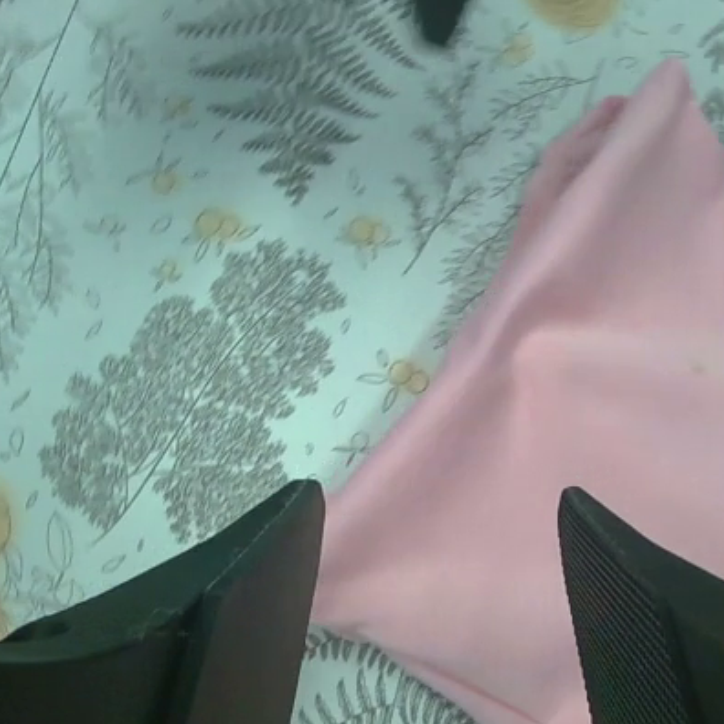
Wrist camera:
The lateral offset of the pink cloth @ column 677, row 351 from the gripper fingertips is 89 mm to the right.
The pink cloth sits 268 mm from the camera.
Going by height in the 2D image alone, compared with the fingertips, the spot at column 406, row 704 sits lower.
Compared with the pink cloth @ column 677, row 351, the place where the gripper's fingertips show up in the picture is lower.
